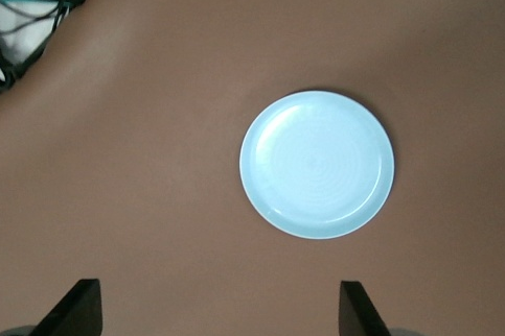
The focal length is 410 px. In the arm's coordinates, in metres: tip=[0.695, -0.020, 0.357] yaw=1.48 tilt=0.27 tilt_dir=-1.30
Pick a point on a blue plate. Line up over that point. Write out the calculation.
Blue plate: at (316, 151)
Spot straight below the gripper: (308, 149)
Gap right in the picture ≈ 0.010 m
Gap up in the picture ≈ -0.003 m
Picture right, in the arm's axes = (cos(yaw), sin(yaw)) = (cos(1.48), sin(1.48)) = (0.091, 0.996)
Picture up, in the arm's axes = (-sin(yaw), cos(yaw)) = (-0.996, 0.091)
Move = gap right · picture right + gap up · picture up = 0.010 · (0.091, 0.996) + (-0.003) · (-0.996, 0.091) = (0.004, 0.010) m
New position = tip + move = (0.695, -0.020) + (0.004, 0.010) = (0.699, -0.010) m
Length of the move = √(0.004² + 0.010²) = 0.011 m
Lined up already (within 0.02 m)? 0.011 < 0.02, so yes
